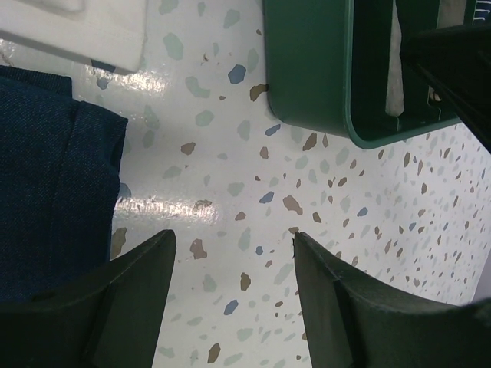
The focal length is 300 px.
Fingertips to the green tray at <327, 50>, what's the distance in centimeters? 11.4 centimetres, roughly.
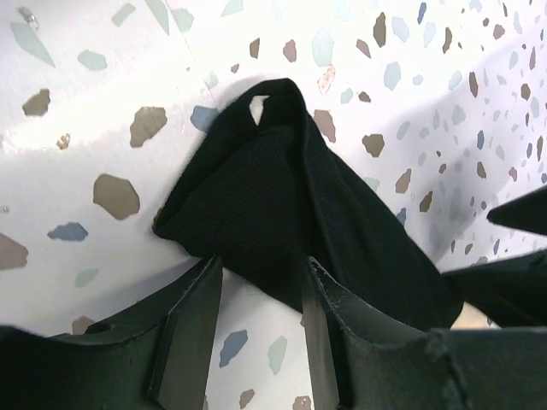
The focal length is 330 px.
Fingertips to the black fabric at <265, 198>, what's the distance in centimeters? 3.0 centimetres, roughly.
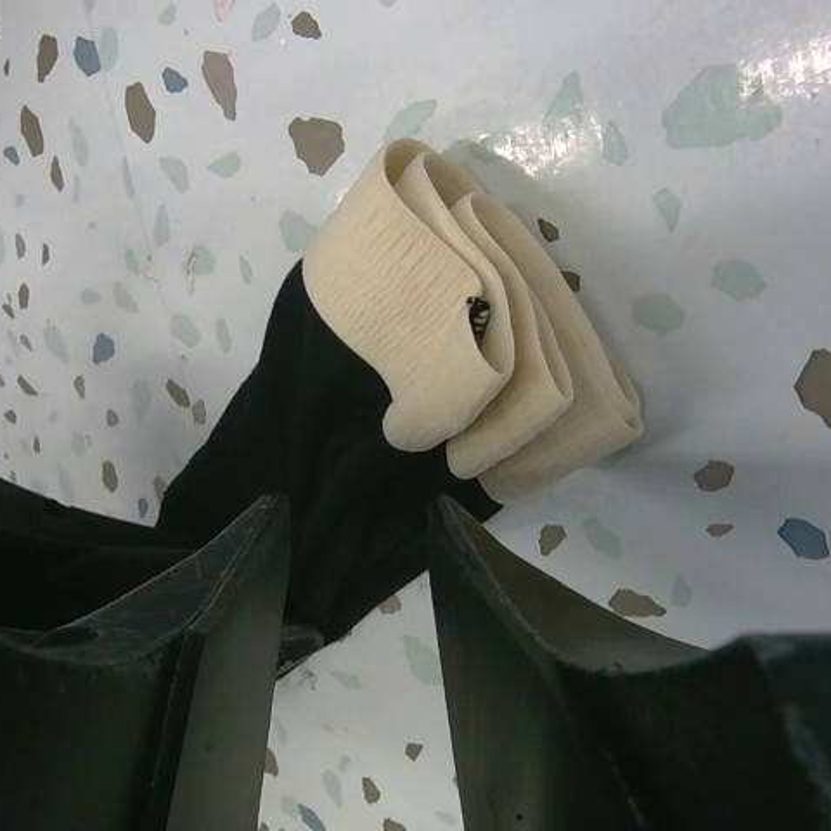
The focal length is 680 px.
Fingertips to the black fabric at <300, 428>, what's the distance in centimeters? 4.4 centimetres, roughly.
